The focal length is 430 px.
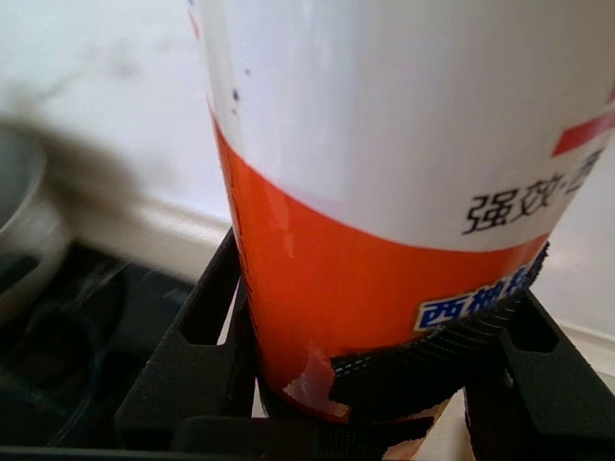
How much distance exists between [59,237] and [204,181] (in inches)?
7.45

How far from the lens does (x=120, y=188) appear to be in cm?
57.0

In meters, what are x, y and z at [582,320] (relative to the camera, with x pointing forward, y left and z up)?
(0.404, -0.263, -0.086)

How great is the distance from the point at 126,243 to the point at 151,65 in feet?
0.846

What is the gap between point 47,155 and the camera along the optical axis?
58.3 centimetres

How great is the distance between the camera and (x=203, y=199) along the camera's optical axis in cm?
52.3

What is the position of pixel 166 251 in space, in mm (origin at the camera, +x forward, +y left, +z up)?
(567, 185, -27)

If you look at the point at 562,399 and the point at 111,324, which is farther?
the point at 111,324

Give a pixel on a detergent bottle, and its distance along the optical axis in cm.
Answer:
(391, 192), 5.3 cm

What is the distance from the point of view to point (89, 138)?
0.523 m

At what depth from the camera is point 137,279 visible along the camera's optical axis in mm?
538

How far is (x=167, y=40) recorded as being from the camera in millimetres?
387

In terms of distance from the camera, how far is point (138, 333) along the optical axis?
1.597 feet

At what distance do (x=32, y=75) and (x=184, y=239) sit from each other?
0.252 metres

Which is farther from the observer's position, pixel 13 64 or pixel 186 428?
pixel 13 64

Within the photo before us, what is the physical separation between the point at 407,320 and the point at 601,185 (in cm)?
31.1

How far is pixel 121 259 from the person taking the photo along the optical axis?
1.842 ft
